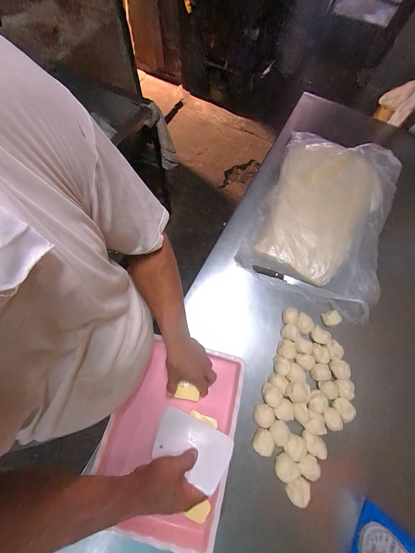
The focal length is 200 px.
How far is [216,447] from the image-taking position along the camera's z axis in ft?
1.304

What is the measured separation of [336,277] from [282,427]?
411 millimetres

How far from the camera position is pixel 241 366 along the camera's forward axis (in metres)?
0.496

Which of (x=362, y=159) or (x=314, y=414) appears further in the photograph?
(x=362, y=159)

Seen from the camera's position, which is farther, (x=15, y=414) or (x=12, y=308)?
(x=15, y=414)

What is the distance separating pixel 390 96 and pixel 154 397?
80.03 inches

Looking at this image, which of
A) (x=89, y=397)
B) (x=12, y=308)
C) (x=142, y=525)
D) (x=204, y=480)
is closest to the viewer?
(x=12, y=308)

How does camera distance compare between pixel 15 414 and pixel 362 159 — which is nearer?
pixel 15 414

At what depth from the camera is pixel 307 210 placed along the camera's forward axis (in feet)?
2.061

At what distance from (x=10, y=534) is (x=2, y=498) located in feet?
0.129

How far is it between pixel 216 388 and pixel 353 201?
682mm

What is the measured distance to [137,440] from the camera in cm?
44.3

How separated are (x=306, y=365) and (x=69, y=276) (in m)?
0.545

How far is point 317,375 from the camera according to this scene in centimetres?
51.4

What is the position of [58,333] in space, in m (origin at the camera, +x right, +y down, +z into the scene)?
(-0.145, 0.056, 0.197)

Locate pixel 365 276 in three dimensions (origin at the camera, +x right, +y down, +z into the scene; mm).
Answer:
(471, 0, 602)

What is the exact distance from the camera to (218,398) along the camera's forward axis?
1.613ft

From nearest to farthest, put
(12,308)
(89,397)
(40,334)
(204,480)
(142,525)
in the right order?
(12,308), (40,334), (89,397), (204,480), (142,525)

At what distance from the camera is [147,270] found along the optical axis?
0.354 meters

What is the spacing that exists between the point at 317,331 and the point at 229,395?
0.940ft

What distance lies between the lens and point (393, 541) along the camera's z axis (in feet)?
1.271

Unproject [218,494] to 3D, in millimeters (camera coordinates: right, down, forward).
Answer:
(24, 473, 439)

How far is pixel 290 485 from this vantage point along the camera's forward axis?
44.0cm
